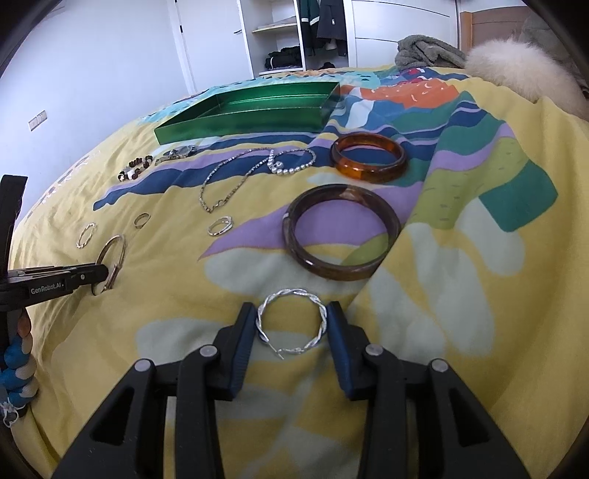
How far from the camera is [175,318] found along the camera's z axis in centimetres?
11.2

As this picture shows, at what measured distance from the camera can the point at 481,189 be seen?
0.102 meters

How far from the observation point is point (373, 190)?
0.163 metres

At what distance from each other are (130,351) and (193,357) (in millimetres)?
73

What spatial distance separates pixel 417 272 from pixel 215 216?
0.484 ft

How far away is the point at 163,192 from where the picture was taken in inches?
8.58

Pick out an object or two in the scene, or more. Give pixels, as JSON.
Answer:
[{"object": "dark brown bangle", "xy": [340, 232]}, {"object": "twisted silver hoop", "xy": [293, 321]}, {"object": "small ring", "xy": [219, 226]}, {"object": "fluffy white pillow", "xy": [515, 70]}, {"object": "amber bangle", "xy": [367, 157]}]

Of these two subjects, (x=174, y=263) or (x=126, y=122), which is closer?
(x=174, y=263)

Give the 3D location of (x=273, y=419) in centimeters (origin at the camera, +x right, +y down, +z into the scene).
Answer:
(-0.7, 7.0, 7.3)

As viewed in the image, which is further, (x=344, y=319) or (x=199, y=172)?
(x=199, y=172)

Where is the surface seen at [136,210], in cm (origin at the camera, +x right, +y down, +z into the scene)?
(-17.3, -4.2, 20.6)

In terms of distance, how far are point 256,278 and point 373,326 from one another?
0.067 metres

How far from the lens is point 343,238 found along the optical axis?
0.441 feet

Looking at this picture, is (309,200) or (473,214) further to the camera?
(309,200)

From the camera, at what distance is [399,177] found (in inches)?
6.67

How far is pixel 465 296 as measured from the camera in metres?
0.081

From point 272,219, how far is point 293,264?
4.4cm

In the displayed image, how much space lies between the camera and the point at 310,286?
0.383 ft
